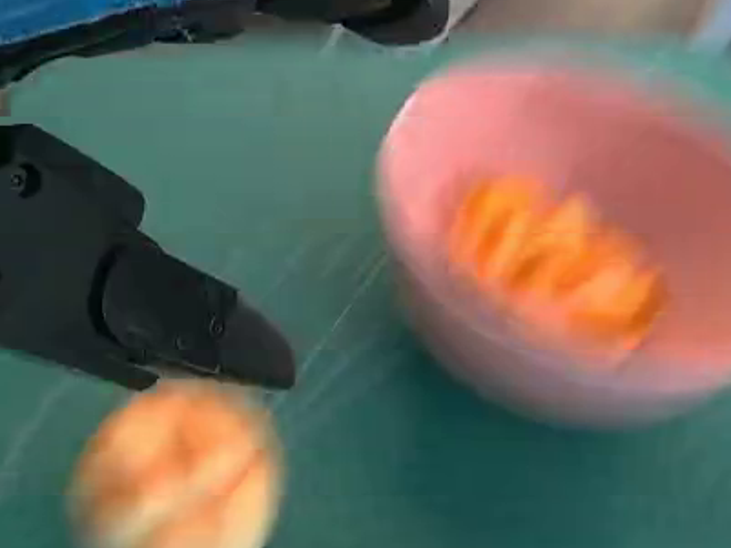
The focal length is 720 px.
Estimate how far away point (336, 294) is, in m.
0.39
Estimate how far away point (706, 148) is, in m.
0.35
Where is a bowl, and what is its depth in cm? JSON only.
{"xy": [722, 221], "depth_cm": 33.9}
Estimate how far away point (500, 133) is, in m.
0.38
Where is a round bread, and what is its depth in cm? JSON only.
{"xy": [177, 492], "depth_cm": 24.9}
